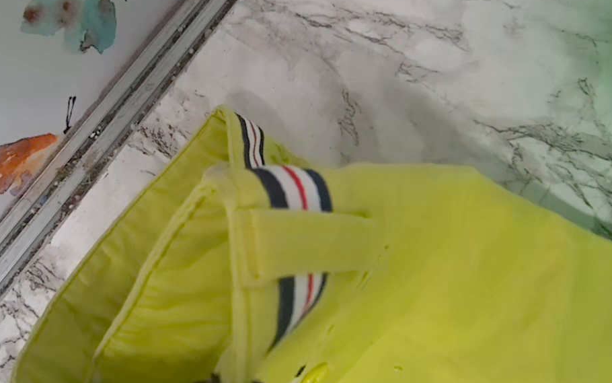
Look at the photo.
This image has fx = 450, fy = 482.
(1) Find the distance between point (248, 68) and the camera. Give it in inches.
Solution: 13.5 in.
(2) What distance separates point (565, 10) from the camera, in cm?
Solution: 37.6 cm.
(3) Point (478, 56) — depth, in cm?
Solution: 35.9 cm.
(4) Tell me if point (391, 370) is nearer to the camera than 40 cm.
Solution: Yes.
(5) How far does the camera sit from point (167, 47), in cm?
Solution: 36.9 cm.
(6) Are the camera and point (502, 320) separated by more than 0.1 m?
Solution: Yes.
